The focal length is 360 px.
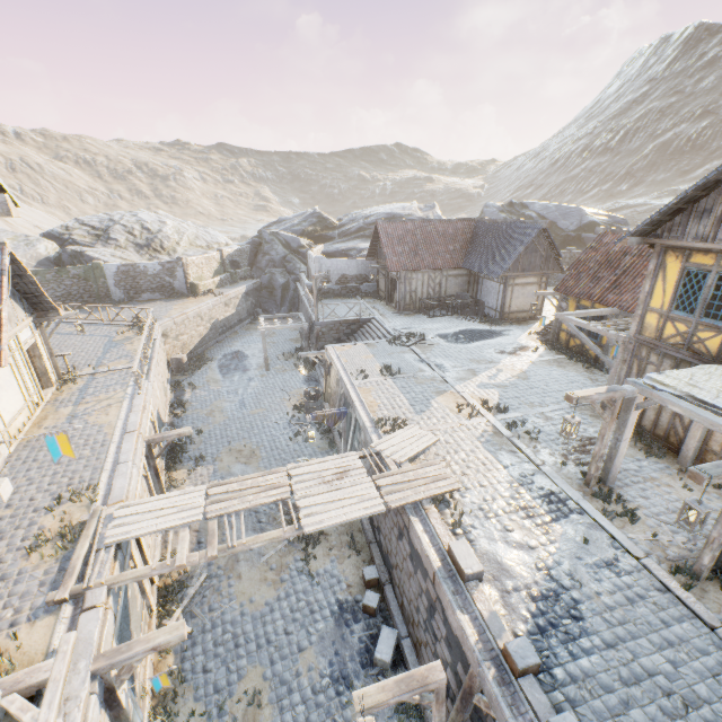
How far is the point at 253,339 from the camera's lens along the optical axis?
100ft

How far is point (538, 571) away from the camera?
750 cm

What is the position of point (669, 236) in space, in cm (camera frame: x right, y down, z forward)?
(873, -353, 1022)

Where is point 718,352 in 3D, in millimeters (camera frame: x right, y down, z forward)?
(9481, -225, 9586)

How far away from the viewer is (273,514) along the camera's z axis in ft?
43.1

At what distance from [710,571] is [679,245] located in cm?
809

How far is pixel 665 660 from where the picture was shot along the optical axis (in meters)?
6.02

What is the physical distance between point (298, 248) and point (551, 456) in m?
32.9

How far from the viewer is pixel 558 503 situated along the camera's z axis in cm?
919

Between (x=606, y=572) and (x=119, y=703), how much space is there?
9525 mm

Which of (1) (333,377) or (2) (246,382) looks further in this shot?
(2) (246,382)

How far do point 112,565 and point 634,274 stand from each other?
20.4m

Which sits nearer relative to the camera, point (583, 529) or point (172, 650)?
point (583, 529)

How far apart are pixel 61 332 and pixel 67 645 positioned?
872 inches

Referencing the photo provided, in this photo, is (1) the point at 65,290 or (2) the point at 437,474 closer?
(2) the point at 437,474

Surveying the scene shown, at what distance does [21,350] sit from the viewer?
13.2 metres

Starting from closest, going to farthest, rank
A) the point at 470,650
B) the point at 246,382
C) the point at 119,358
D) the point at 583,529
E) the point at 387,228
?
the point at 470,650 → the point at 583,529 → the point at 119,358 → the point at 246,382 → the point at 387,228

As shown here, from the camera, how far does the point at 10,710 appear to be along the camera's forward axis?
5.34m

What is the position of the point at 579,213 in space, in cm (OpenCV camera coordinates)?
(2196, -1481, 3631)

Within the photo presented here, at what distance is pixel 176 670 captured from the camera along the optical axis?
8.60 m

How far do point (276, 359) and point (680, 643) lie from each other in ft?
78.4

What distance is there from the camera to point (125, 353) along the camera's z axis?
1892 centimetres

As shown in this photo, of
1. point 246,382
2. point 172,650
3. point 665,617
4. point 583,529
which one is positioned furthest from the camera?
point 246,382
